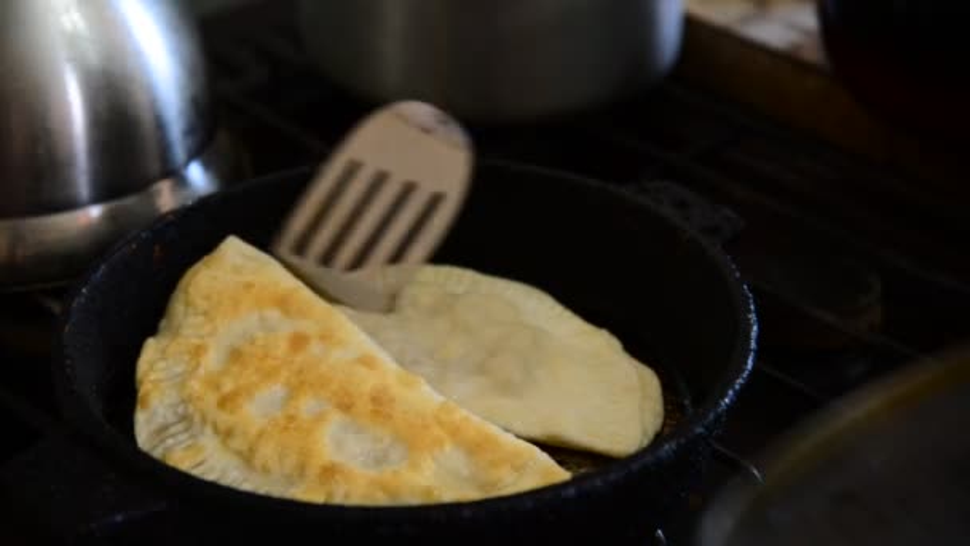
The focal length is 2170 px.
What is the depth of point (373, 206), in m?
1.00
